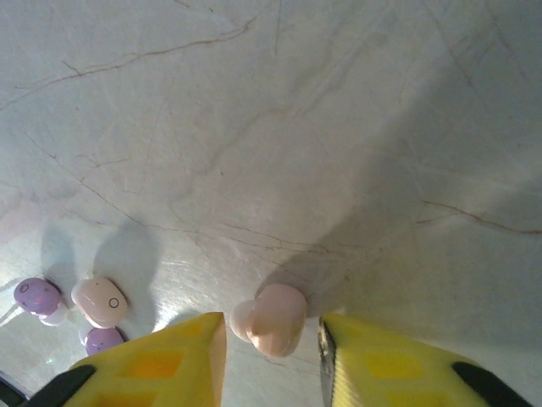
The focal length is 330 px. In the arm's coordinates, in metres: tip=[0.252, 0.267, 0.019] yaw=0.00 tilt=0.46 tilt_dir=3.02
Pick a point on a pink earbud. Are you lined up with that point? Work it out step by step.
Pink earbud: pixel (273, 318)
Going straight down, the gripper lands at: (272, 330)
Gap right in the image ≈ 0.002 m
Gap up in the image ≈ 0.007 m
Image right, in the arm's axes = (cos(yaw), sin(yaw)) = (cos(0.00), sin(0.00)) = (1.000, 0.000)
Image up, in the arm's axes = (-sin(yaw), cos(yaw)) = (0.000, 1.000)
Move = gap right × image right + gap up × image up = 0.002 × (1.000, 0.000) + 0.007 × (0.000, 1.000) = (0.002, 0.007) m
Target = tip + move = (0.252, 0.267) + (0.002, 0.007) = (0.254, 0.274) m
Distance to move = √(0.002² + 0.007²) = 0.007 m
Lined up (within 0.02 m)? 0.007 < 0.02, so yes
